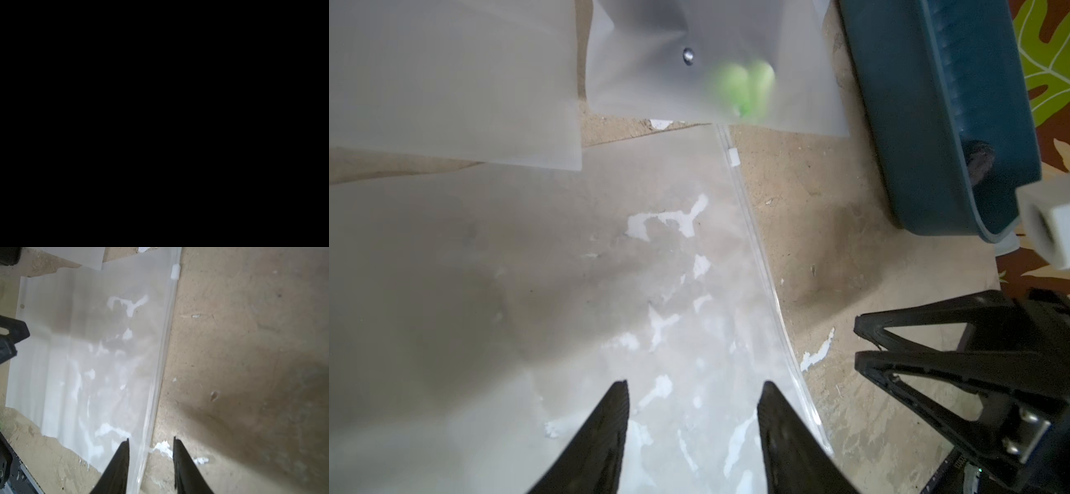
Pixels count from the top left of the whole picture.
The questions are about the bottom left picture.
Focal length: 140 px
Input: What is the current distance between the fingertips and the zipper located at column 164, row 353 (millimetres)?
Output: 83 millimetres
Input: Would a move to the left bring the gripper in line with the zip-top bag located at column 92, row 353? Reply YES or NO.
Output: YES
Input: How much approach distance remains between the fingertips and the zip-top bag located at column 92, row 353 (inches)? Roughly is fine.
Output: 5 inches
